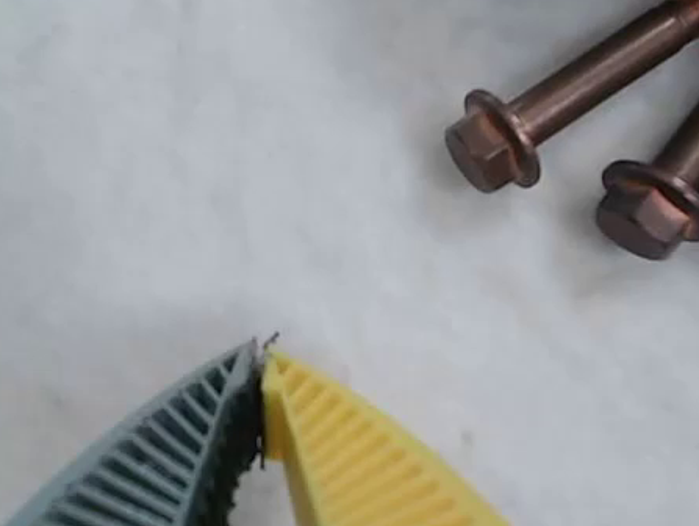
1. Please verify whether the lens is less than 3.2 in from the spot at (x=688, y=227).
No
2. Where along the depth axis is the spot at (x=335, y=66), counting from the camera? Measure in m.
Approx. 0.154 m
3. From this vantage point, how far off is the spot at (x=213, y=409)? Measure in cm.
Approx. 11.2 cm
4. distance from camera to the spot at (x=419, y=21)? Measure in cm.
Approx. 15.3 cm
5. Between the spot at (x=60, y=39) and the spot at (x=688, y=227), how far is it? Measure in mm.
Approx. 141 mm
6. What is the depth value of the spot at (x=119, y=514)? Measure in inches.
Approx. 3.4 in
